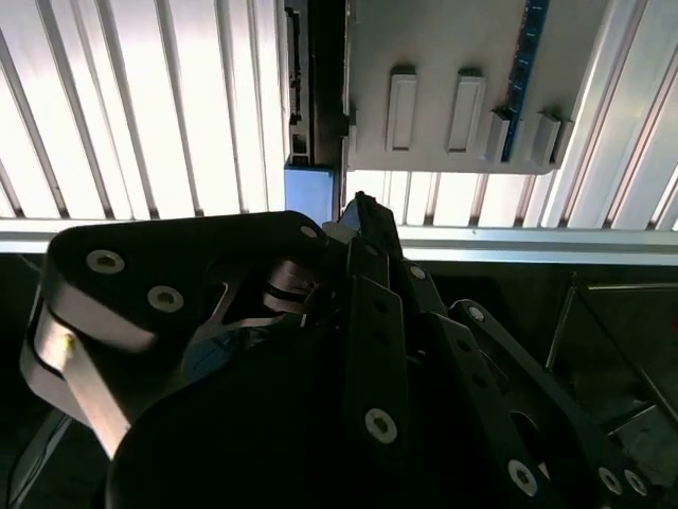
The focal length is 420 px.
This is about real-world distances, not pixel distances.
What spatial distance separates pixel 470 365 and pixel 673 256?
40.1 cm

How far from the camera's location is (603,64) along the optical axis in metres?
0.292

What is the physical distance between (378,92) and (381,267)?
0.702ft

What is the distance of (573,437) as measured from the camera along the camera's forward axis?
8.9 cm

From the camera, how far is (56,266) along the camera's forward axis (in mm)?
72

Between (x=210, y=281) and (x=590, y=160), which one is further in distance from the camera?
(x=590, y=160)

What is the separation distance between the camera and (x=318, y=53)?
0.152 meters

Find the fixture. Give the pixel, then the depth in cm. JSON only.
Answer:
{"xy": [424, 63], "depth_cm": 28.8}

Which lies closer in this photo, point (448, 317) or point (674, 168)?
point (448, 317)

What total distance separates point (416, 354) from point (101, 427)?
6.8 centimetres

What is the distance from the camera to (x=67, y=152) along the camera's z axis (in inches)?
13.13

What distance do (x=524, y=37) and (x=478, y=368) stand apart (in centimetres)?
26.1

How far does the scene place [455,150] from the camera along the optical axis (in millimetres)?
313

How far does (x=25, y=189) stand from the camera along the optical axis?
1.155ft

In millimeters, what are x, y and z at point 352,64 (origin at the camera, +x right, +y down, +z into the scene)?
(10, -129, 289)

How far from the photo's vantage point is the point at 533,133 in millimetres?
313

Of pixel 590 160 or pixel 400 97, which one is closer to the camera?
pixel 400 97

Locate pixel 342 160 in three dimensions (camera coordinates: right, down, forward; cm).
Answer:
(0.2, -3.8, 17.6)
